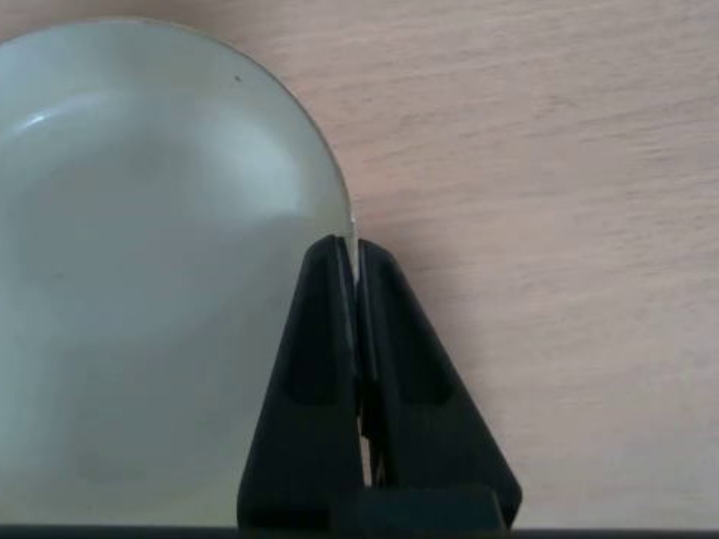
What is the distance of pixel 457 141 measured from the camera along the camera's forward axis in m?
0.147

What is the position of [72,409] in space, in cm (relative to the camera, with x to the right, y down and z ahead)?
(-8.5, 4.2, 13.7)

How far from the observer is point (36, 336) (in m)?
0.141

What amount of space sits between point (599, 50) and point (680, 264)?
68 millimetres

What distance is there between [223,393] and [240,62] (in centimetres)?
9.5

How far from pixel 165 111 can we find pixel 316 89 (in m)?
0.047

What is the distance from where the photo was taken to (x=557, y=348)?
0.134 meters

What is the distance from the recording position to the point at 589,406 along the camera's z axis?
13.0 cm

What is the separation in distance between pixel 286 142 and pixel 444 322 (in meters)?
0.067

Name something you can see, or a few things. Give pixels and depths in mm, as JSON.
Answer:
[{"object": "small dish", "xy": [92, 270], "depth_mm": 144}]

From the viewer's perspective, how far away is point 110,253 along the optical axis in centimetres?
14.4

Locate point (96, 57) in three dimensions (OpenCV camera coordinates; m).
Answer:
(-0.078, -0.064, 0.138)

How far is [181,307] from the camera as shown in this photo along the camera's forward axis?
0.143 meters

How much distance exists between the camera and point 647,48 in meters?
0.155

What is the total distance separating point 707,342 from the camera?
0.441 feet
